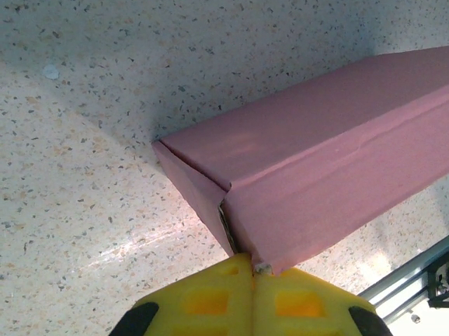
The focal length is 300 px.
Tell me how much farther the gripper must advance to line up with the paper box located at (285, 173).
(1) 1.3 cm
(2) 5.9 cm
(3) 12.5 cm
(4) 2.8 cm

1

